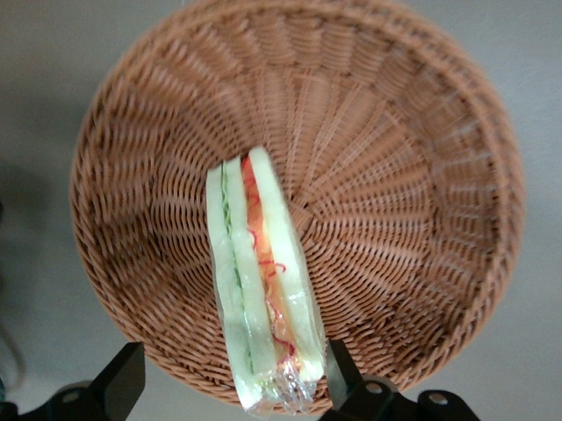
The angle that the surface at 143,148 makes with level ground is 58 deg.
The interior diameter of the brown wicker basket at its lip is 274 mm.
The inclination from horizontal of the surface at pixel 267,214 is 38 deg.
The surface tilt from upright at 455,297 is 26 deg.
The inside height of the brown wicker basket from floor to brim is 45 mm.
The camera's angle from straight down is 16 deg.
